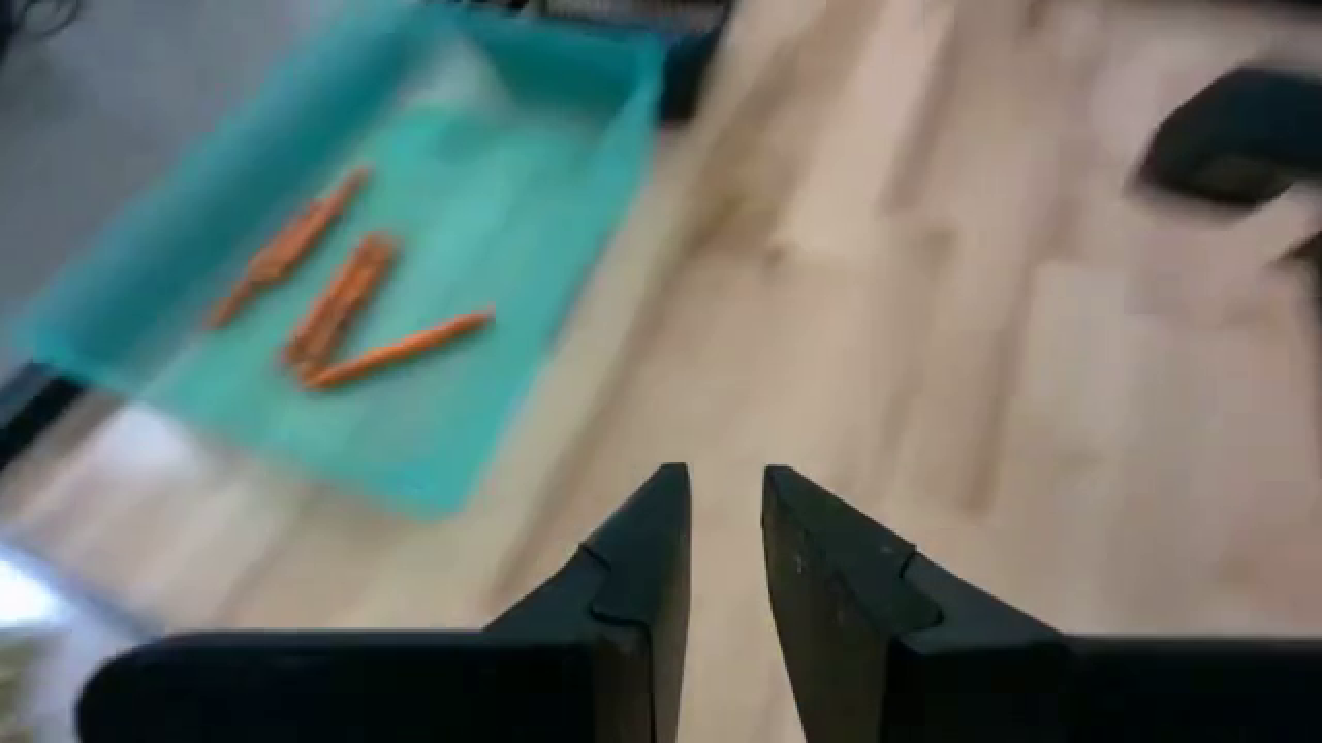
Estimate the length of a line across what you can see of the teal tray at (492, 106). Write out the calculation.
True size: about 19.3 cm
Edge pixels: (217, 131), (562, 318)
Size in the image = sqrt((562 - 217)^2 + (318 - 131)^2) = 392 px
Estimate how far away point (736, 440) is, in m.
0.30
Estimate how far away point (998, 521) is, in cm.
27.6
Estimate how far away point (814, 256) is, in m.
0.35
